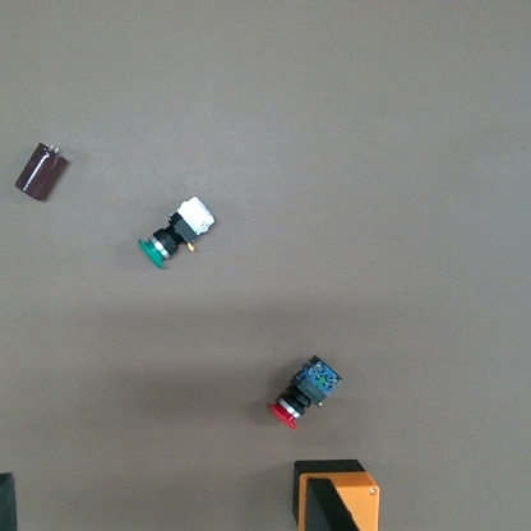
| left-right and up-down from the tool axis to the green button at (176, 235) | left 7mm, up 94mm |
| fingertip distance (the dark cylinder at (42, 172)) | 409mm |
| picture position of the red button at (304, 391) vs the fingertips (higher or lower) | higher |
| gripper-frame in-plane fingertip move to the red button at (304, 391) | right 129mm, down 71mm |
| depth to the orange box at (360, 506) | 512mm |
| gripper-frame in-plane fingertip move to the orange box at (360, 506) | right 184mm, down 186mm |
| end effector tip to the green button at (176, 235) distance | 367mm |
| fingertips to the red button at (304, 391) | 387mm |
